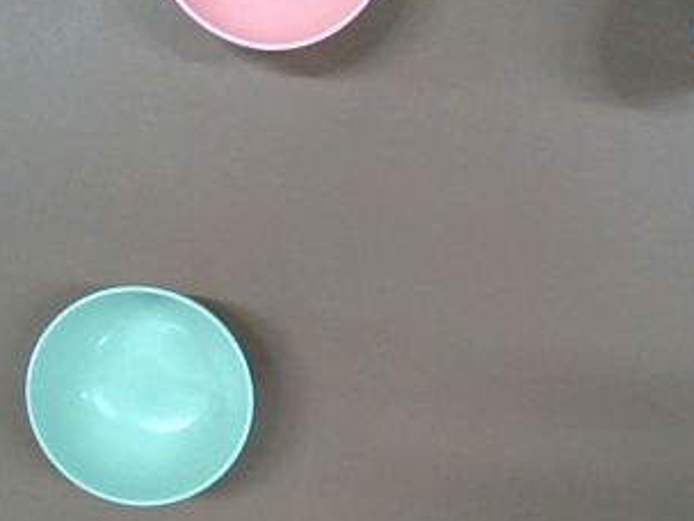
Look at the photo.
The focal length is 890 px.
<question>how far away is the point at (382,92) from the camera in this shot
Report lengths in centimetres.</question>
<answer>54.9</answer>
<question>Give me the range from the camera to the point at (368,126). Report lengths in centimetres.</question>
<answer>55.2</answer>
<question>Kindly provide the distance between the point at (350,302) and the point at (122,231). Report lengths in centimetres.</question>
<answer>15.2</answer>
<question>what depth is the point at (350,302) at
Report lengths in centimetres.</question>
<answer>56.7</answer>
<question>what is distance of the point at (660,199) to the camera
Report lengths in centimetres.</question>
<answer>55.3</answer>
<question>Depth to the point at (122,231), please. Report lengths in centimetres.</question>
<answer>56.5</answer>
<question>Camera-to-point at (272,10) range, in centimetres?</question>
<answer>53.0</answer>
